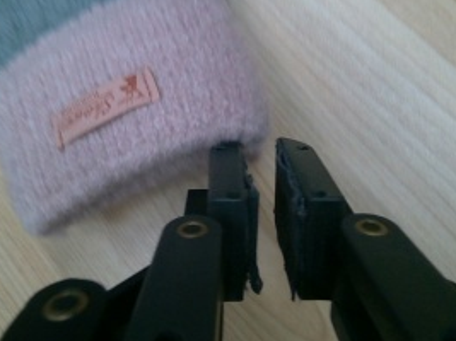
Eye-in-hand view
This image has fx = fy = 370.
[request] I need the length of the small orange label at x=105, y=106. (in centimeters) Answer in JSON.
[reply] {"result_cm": 3.1}
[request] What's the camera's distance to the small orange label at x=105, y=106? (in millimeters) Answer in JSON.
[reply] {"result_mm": 103}
